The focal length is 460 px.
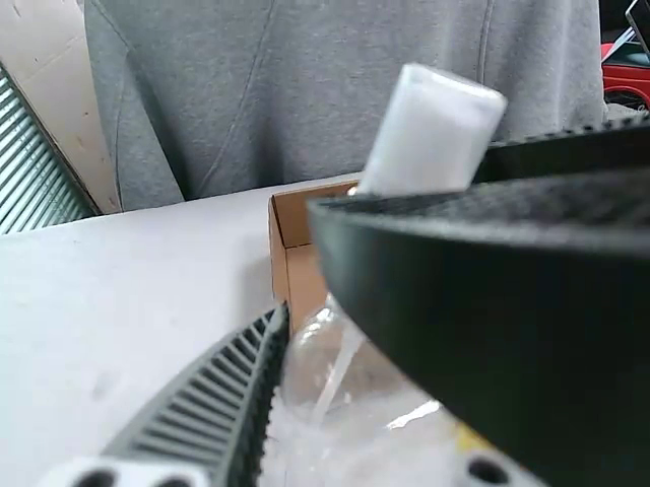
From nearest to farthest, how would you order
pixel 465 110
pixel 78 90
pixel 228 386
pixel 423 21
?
pixel 465 110
pixel 228 386
pixel 423 21
pixel 78 90

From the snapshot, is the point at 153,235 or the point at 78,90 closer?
the point at 153,235

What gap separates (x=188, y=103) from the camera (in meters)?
0.465

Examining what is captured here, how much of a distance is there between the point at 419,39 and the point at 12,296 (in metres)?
0.470

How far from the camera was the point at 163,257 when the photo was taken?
461 mm

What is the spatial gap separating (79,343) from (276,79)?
0.297 metres

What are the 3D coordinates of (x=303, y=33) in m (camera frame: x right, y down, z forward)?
(-0.022, -0.192, 0.421)

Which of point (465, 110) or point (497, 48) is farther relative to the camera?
point (497, 48)

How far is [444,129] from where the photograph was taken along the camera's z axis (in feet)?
0.235

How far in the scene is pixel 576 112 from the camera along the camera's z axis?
0.569 meters

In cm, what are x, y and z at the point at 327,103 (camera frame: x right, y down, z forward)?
(0.0, -14.2, 46.4)

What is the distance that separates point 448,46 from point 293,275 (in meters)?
0.280

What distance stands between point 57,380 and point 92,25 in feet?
1.030

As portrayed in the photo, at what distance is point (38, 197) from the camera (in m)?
1.150

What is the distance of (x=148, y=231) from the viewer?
500 mm

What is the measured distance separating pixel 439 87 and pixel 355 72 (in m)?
0.401

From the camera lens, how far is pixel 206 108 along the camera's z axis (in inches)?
18.42

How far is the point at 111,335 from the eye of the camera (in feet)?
1.249

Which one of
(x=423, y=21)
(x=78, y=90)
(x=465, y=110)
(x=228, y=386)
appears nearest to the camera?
(x=465, y=110)

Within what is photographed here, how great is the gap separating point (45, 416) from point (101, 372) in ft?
0.145

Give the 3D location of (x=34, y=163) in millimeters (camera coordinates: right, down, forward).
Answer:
(-744, -203, 1170)

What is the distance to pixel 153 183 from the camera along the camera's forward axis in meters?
0.505

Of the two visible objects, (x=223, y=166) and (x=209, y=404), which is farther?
(x=223, y=166)
